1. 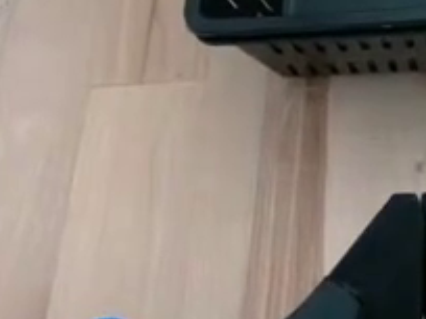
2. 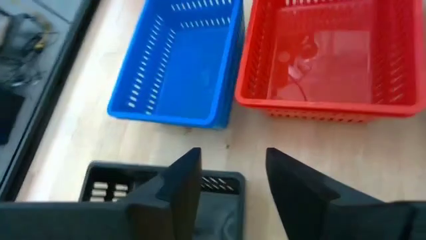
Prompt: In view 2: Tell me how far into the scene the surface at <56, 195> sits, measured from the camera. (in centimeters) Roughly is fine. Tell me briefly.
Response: I'd say 28 cm.

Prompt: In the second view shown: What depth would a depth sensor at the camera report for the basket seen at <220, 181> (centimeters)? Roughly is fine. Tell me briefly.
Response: It's 17 cm away.

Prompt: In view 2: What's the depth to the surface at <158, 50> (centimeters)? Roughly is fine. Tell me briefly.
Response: Looks like 26 cm.

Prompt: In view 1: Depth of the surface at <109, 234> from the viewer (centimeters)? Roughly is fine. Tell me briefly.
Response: Approximately 25 cm.

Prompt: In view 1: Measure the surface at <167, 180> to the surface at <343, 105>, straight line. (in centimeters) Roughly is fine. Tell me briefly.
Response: Straight line: 7 cm.

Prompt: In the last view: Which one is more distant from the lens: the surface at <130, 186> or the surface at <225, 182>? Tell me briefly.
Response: The surface at <130, 186>, it's more distant.

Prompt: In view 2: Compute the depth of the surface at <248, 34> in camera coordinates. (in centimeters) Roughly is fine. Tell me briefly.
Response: I'd estimate 18 cm.

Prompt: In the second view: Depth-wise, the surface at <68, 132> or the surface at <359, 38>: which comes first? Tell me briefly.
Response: Looks like the surface at <359, 38>.

